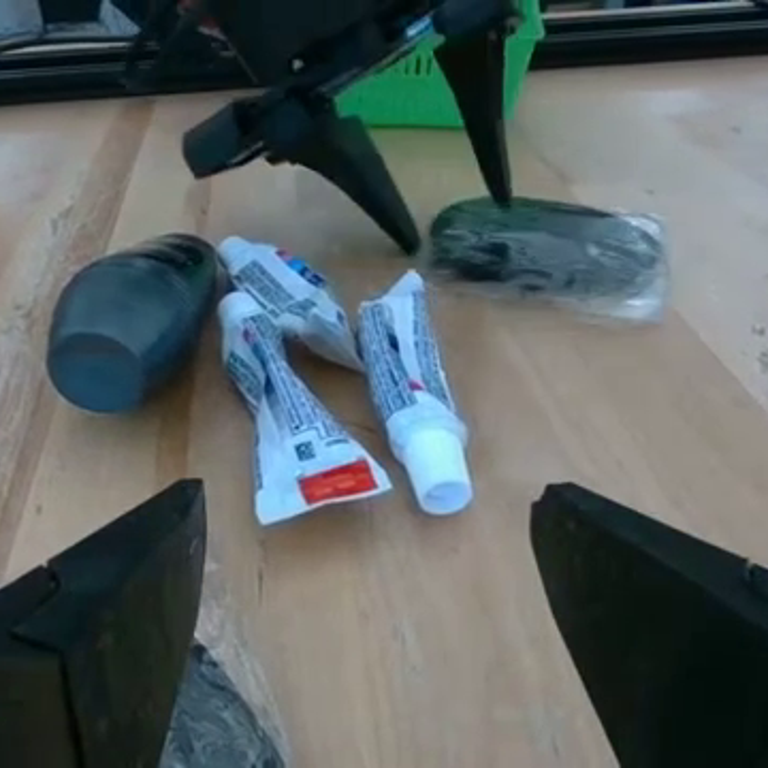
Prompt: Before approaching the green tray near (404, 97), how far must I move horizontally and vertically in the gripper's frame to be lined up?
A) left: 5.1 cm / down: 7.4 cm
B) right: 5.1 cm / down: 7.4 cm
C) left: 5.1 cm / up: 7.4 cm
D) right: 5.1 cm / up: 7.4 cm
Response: D) right: 5.1 cm / up: 7.4 cm

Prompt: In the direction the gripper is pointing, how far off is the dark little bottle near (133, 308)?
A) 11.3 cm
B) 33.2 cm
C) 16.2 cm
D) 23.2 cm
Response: A) 11.3 cm

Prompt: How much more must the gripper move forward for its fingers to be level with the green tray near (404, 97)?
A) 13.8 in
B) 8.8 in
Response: A) 13.8 in

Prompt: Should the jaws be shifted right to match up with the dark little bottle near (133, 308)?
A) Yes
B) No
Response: B) No

